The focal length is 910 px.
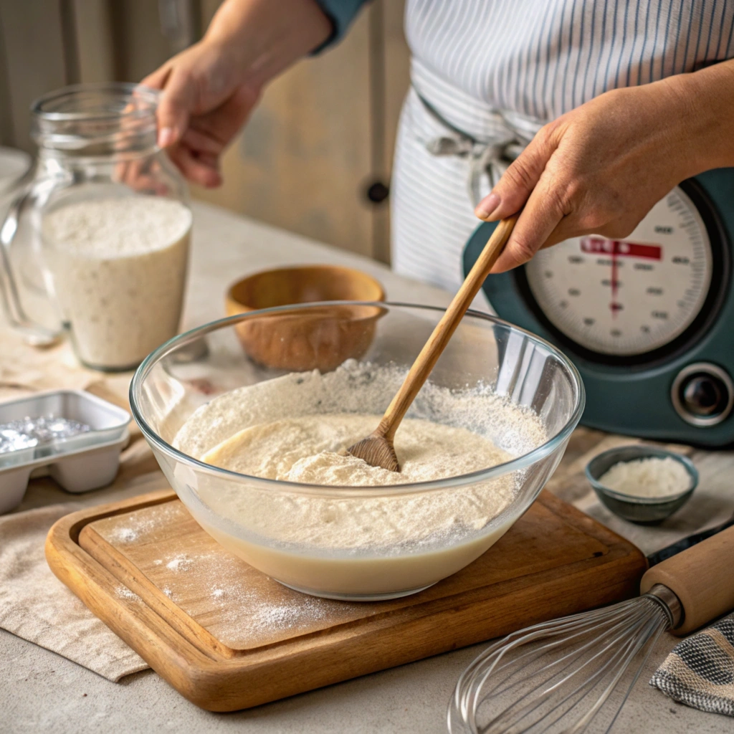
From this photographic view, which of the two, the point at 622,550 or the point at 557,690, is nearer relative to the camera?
the point at 557,690

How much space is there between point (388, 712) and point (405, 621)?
0.21 ft

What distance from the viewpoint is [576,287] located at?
94 cm

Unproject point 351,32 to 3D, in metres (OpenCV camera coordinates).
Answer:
(-0.04, -0.76, 2.07)

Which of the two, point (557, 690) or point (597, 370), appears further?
point (597, 370)

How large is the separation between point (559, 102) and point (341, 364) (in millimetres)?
331

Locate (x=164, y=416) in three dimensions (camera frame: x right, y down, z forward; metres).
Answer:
(-0.17, 0.04, 0.78)

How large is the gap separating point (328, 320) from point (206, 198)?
72.3 inches

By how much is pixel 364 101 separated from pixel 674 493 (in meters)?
1.52

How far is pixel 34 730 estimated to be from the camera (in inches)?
23.1

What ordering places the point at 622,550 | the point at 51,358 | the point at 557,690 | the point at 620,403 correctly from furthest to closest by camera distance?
the point at 51,358 → the point at 620,403 → the point at 622,550 → the point at 557,690

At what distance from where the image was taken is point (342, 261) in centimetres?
139

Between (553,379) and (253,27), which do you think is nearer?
(553,379)

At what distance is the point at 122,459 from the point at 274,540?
339 millimetres

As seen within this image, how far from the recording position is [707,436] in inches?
36.1

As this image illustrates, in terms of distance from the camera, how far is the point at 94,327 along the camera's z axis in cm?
105

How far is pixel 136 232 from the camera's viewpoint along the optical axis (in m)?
1.05

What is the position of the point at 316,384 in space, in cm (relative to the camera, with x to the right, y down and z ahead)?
(-5, 2, 86)

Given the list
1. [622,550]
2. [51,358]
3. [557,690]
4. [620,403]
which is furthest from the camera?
[51,358]

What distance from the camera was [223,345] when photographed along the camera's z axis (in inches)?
34.4

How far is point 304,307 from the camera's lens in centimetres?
85

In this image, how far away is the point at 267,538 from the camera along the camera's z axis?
0.62 m

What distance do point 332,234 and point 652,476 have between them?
1.60m
